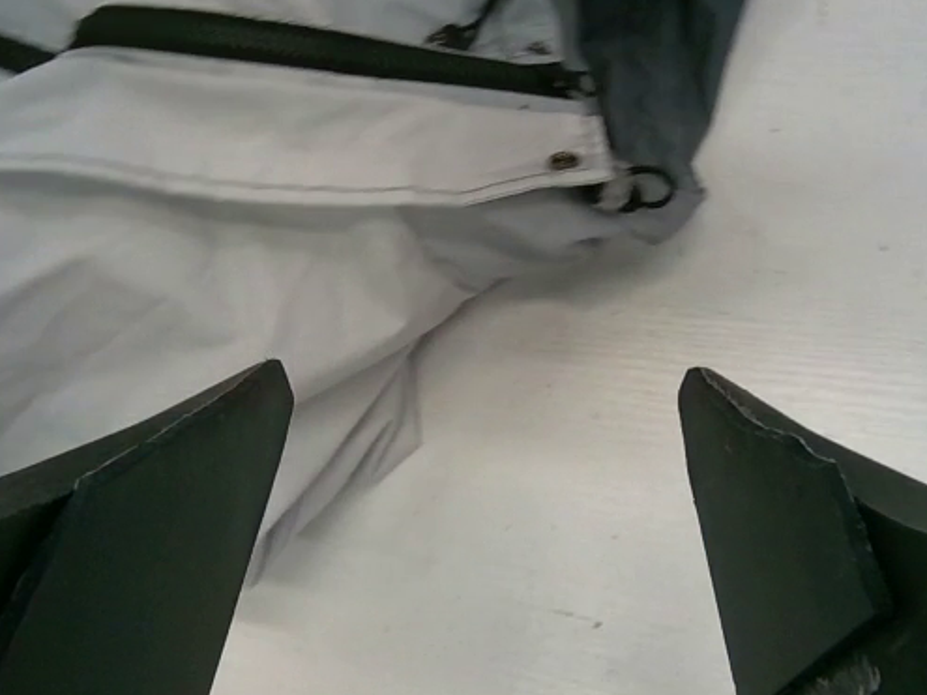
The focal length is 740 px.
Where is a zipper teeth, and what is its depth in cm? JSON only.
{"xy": [178, 30], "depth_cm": 25.1}
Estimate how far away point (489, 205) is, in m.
0.26
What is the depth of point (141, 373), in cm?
26.8
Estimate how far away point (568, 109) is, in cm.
26.6
